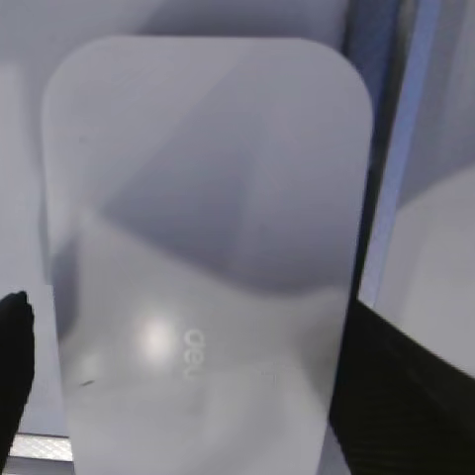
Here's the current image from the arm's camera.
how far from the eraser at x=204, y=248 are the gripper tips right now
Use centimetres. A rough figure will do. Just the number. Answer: 3
